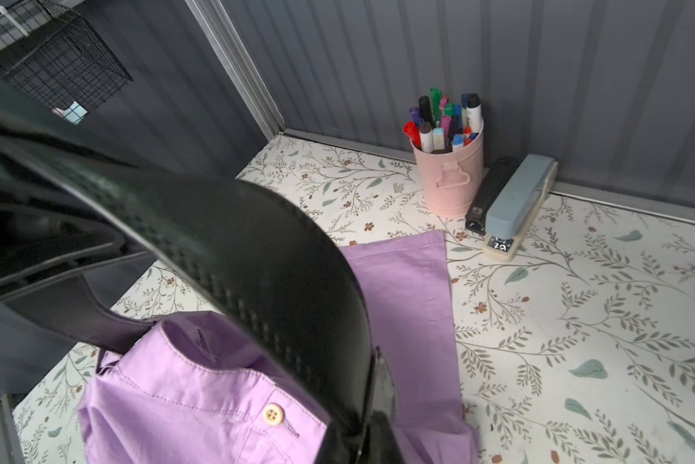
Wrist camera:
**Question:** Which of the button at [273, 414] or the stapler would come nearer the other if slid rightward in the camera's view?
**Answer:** the button

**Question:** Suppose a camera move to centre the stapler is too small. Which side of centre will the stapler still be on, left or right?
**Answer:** right

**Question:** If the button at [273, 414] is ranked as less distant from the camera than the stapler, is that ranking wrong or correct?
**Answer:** correct

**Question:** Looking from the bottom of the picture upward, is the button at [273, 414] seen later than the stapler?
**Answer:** no

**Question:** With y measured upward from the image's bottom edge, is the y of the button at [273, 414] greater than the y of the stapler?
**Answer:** no

